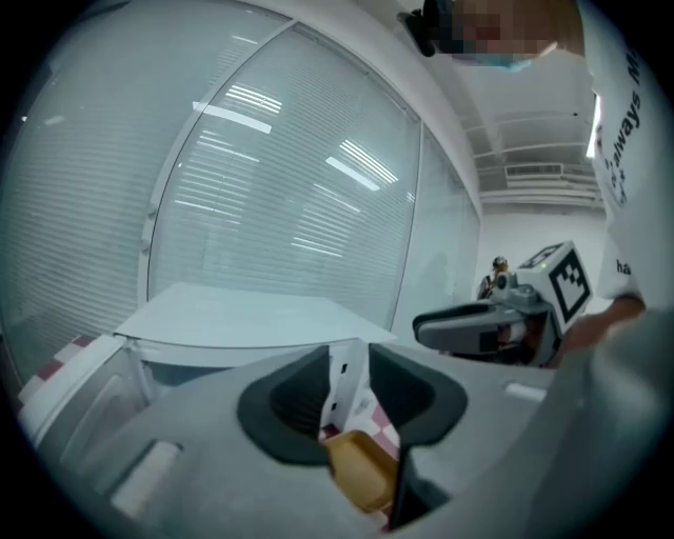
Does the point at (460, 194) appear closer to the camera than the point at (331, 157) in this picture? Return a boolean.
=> false
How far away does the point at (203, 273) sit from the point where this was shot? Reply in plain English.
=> Around 399 mm.
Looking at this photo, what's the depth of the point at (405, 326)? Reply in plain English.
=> Roughly 1077 mm.
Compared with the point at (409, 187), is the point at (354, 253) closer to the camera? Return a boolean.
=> true
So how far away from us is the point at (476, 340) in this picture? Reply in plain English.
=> Close to 102 mm.
